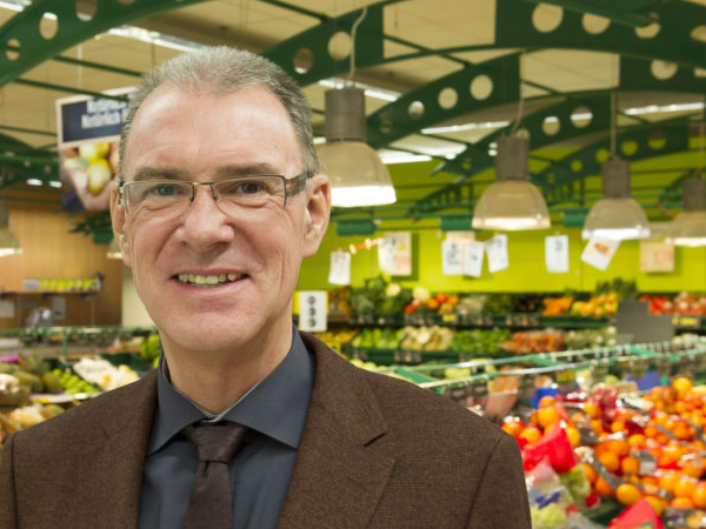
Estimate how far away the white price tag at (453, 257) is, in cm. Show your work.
Opposite edges: (452, 240), (452, 276)
Physical size ≈ 38.6 cm
Size in pixels = 276 - 240 = 36 px
Focal length ≈ 1000 px
Distance from the camera = focal length × physical size / size in pixels = 1000 × 38.6 / 36 = 1072.2 cm
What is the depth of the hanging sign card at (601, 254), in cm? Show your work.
Opposite edges: (612, 240), (597, 269)
Physical size ≈ 26.3 cm
Size in pixels = √((612 - 597)² + (269 - 240)²) = 33 px
Distance from the camera = focal length × physical size / size in pixels = 1000 × 26.3 / 33 = 797.0 cm
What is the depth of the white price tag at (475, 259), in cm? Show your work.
Opposite edges: (474, 240), (471, 277)
Physical size ≈ 38.8 cm
Size in pixels = √((474 - 471)² + (277 - 240)²) = 37 px
Distance from the camera = focal length × physical size / size in pixels = 1000 × 38.8 / 37 = 1048.6 cm
